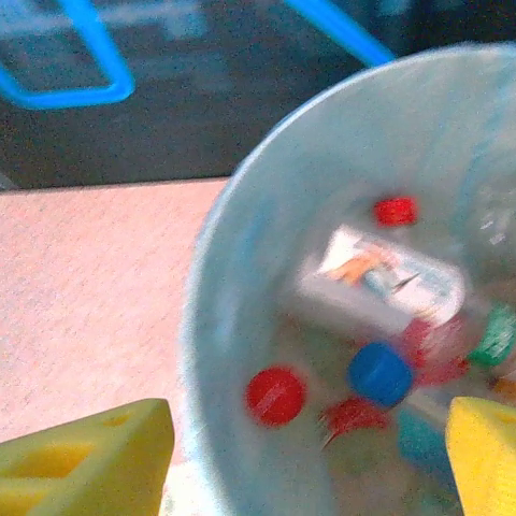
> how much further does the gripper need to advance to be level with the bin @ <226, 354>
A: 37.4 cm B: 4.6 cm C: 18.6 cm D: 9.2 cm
D
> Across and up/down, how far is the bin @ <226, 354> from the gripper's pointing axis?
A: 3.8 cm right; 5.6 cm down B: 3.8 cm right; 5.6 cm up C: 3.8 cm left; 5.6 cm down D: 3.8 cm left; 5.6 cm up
C
